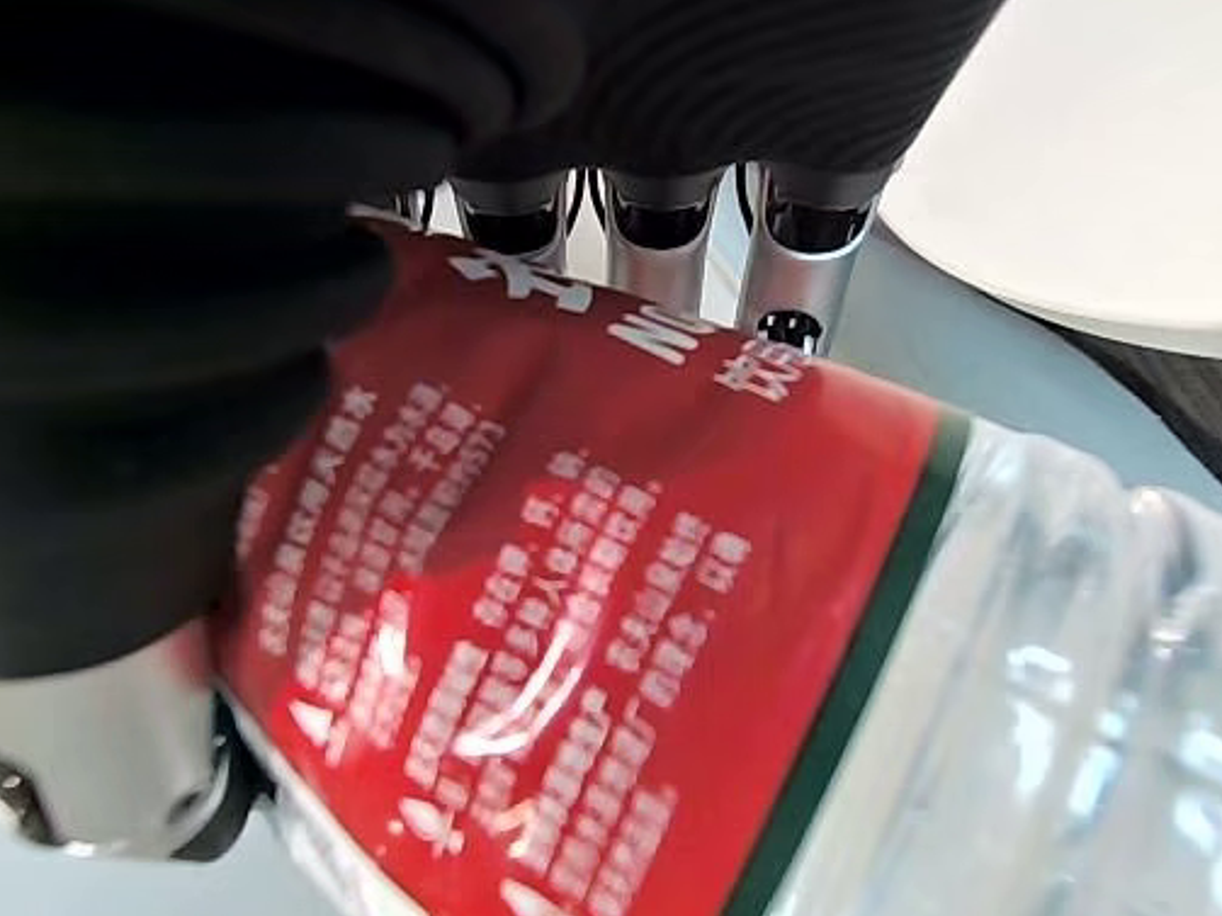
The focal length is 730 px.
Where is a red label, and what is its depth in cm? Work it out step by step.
Pixel: (564, 552)
Edge pixels: (413, 900), (657, 309)
Size in pixels = sqrt((657 - 413)**2 + (900 - 309)**2) = 639 px
Physical size ~ 6.8 cm
Depth = focal length * physical size / size in pixels = 730 * 6.8 / 639 = 7.8 cm
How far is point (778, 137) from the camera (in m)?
0.072
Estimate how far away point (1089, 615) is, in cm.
7.0
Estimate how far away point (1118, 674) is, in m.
0.068
